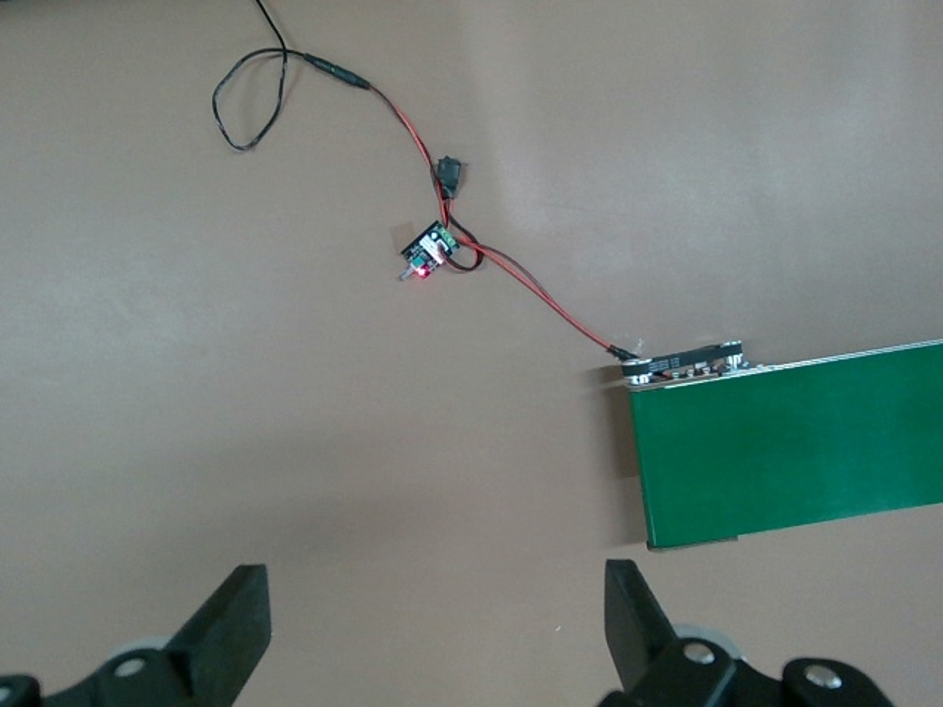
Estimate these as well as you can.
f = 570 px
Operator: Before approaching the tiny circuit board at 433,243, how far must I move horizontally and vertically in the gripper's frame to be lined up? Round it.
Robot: Left: 3 cm, then up: 14 cm.
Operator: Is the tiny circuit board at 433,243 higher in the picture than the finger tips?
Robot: Yes.
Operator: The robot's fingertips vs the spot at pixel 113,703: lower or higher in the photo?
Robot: Higher.
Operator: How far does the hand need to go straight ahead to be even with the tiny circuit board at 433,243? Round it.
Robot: Approximately 41 cm.
